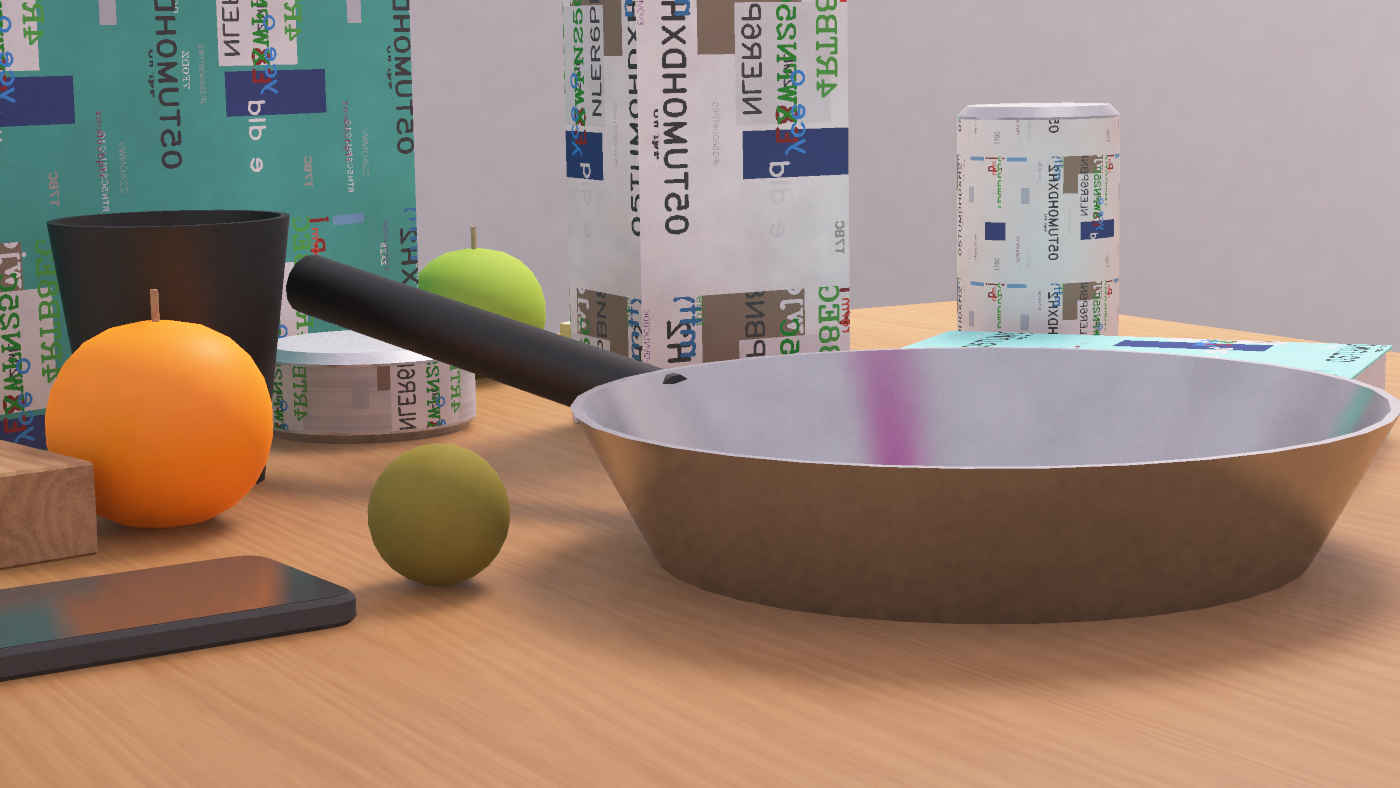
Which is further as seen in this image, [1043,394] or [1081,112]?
[1081,112]

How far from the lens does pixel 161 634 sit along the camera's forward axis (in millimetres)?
613

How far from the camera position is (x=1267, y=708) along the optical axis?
551mm

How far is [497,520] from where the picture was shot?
0.679 m

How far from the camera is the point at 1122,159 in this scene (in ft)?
12.590

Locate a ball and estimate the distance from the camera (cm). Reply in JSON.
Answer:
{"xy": [438, 514], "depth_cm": 66.9}

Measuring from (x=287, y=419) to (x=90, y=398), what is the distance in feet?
0.639

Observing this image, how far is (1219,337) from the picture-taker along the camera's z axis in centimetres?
122.0

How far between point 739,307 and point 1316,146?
2833mm

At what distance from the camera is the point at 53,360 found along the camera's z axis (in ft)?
3.061

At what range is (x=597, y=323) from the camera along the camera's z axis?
952mm

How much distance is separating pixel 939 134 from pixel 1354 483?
344.2 centimetres

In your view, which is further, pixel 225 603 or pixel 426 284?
pixel 426 284

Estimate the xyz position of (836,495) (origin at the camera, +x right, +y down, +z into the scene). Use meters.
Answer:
(0.034, 0.026, 0.620)

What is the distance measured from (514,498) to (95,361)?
147mm

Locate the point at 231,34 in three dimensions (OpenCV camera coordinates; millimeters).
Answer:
(-188, -144, 987)

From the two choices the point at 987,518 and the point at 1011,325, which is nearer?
the point at 987,518

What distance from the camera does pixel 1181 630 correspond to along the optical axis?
62.5cm
